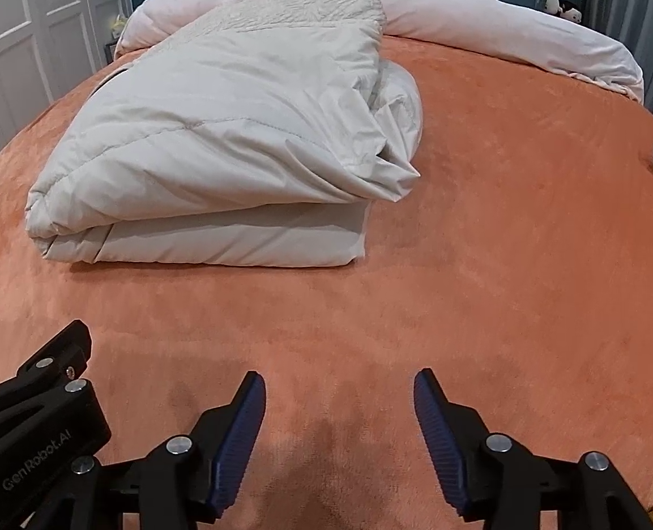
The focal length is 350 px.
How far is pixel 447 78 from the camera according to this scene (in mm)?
531

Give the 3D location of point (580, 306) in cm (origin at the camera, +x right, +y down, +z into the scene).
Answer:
(19.1, 2.8, 21.1)

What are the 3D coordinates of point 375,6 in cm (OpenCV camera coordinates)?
(4.3, -24.3, 26.0)

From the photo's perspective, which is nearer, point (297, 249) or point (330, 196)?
point (330, 196)

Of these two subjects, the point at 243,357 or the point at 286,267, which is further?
the point at 286,267

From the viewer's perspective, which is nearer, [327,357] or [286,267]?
[327,357]

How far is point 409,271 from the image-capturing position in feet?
0.77

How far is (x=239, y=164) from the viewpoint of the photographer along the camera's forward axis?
17.7cm

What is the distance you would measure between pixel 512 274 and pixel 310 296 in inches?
5.84

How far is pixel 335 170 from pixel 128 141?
0.408 ft

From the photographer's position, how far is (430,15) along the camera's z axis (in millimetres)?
699

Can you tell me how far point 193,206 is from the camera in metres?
0.19

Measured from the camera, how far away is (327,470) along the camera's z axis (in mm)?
150

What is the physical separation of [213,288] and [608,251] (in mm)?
342

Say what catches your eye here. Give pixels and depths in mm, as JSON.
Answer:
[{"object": "bed", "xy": [536, 257], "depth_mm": 245}, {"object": "pale pink duvet", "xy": [481, 25], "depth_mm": 687}]

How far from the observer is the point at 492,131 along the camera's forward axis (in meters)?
0.39

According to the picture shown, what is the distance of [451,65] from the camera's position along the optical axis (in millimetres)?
599

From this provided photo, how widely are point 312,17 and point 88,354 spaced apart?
304 millimetres
